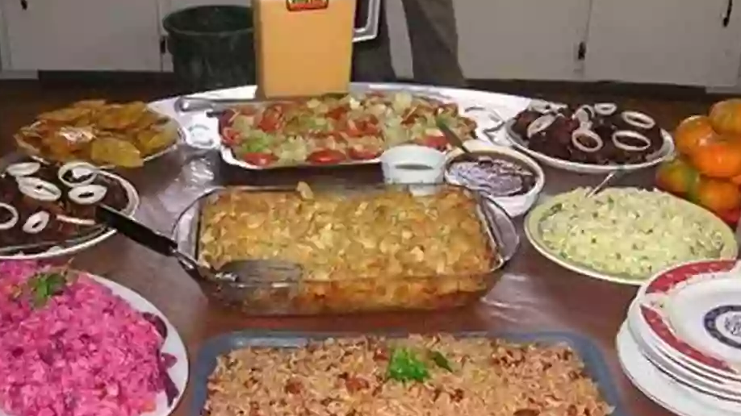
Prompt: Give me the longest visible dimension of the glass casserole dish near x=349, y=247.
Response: Around 0.35 m long.

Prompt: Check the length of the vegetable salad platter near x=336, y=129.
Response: It's about 0.31 m long.

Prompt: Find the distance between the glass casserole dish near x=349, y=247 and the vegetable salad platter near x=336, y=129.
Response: Somewhere around 0.44 m.

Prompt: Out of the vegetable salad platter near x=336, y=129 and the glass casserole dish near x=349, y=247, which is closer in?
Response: The nearer one is the glass casserole dish.

